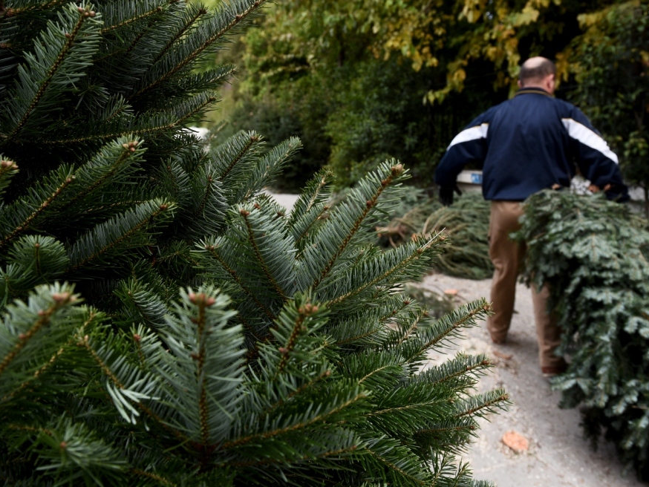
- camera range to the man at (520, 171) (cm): 397
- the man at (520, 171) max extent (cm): 171
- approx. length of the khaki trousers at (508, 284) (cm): 94
